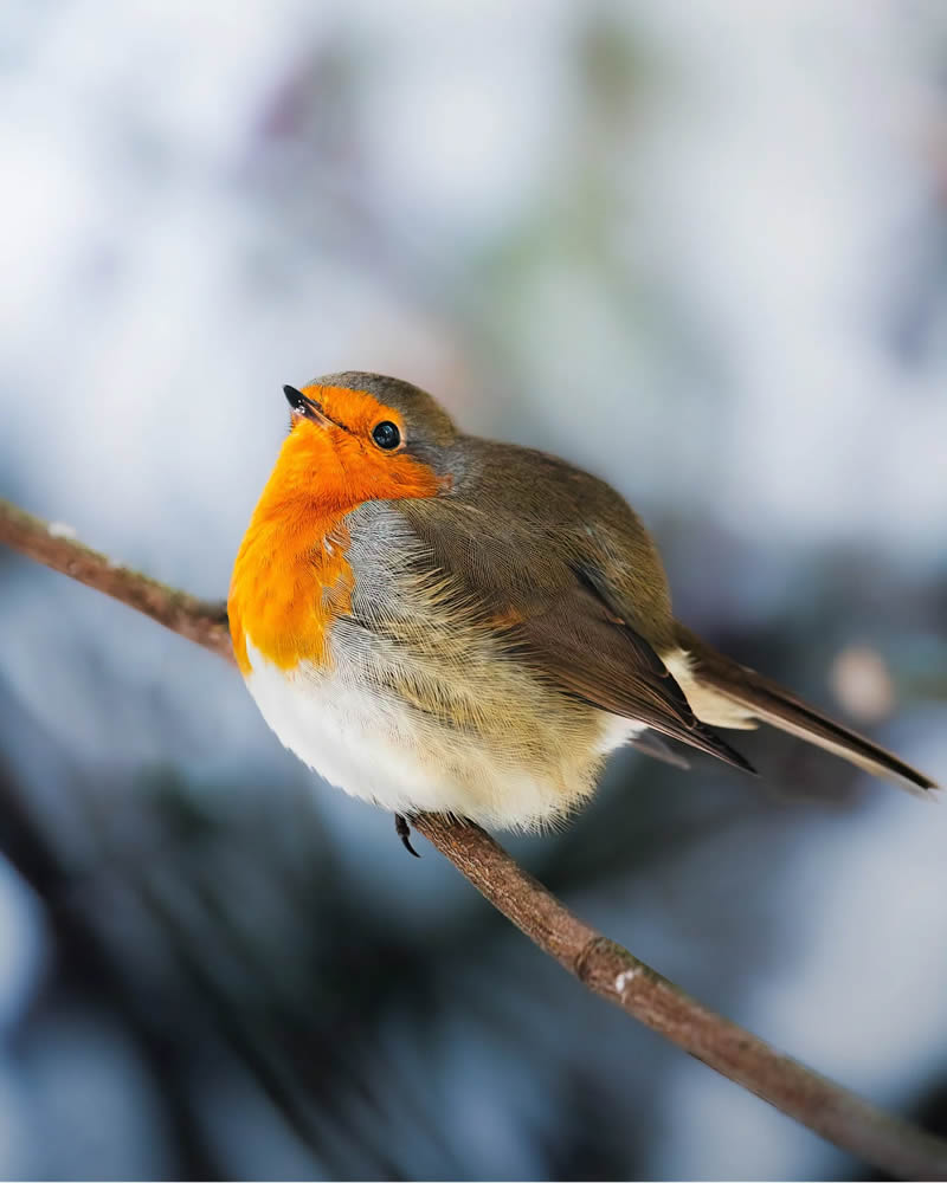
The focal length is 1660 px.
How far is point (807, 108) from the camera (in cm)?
35.5
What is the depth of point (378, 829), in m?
0.347
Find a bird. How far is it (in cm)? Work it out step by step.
Location: (476, 619)
Edges: (251, 518), (920, 790)
Size in the image = √((920 − 251)² + (790 − 518)²) = 722 px
Real size ≈ 12.3 cm
Depth = focal length × real size / size in the image = 1660 × 12.3 / 722 = 28.3 cm
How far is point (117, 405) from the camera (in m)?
0.351
